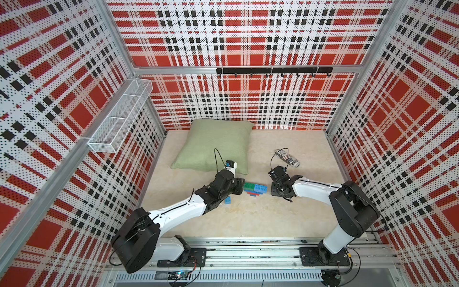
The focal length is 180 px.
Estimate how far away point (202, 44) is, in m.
0.834
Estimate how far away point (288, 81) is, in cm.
99.8
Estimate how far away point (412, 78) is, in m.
0.680
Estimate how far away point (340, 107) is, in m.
1.097
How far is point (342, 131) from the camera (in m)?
1.145
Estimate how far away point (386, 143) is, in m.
0.798
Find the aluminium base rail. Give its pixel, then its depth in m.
(203, 261), 0.735 m
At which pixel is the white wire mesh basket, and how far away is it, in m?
(109, 138), 0.696 m
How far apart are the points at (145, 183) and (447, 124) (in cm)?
134.4
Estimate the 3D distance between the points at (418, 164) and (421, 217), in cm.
19.7
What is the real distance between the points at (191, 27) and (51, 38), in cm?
47.8
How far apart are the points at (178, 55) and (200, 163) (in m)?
0.562
